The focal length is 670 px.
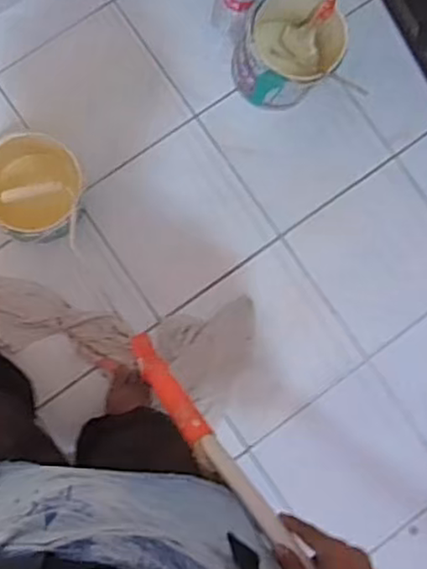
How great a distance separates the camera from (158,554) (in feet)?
1.394

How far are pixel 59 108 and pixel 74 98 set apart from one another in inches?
1.61

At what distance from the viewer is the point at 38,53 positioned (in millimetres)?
1447

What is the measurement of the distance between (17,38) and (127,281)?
0.605 metres

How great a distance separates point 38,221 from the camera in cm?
119.7

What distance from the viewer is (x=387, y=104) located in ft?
5.508

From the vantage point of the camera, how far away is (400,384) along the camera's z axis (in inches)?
62.36

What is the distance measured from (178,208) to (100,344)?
13.45 inches

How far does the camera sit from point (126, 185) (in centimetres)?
143.0

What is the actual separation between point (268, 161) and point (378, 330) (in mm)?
457

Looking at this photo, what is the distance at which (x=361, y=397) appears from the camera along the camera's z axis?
1.573 metres

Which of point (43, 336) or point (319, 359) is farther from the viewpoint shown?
point (319, 359)

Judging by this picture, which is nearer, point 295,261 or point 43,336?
point 43,336

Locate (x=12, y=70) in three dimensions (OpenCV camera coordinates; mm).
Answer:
(-455, -483, 1434)

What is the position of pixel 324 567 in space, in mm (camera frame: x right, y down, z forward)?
(91, 238, 602)

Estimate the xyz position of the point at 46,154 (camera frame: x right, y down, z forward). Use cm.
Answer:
(-30.4, -23.7, 117.6)

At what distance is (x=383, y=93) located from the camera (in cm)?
167.7

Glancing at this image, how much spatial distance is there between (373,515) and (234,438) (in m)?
0.376

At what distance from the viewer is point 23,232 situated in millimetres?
1195

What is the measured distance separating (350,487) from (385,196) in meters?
0.657
